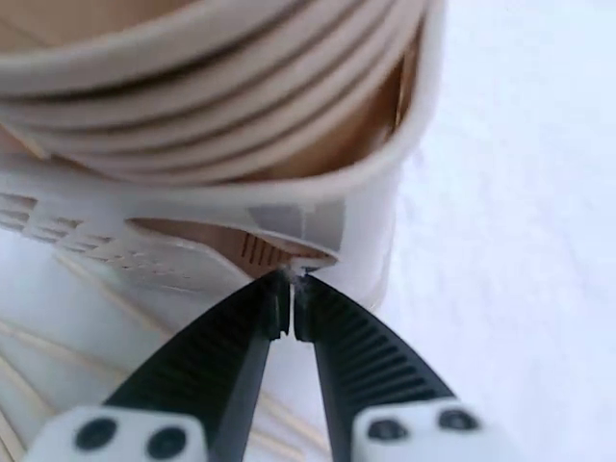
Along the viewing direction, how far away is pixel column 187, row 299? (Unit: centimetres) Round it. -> Around 22cm.
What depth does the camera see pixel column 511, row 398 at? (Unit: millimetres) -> It's roughly 186mm from the lens.
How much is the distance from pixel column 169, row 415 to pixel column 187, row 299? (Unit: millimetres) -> Roughly 151mm in a straight line.
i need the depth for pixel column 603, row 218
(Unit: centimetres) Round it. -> Looks like 20cm.
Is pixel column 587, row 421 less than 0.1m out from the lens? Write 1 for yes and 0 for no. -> 0
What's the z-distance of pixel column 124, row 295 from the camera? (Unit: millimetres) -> Maybe 231mm.
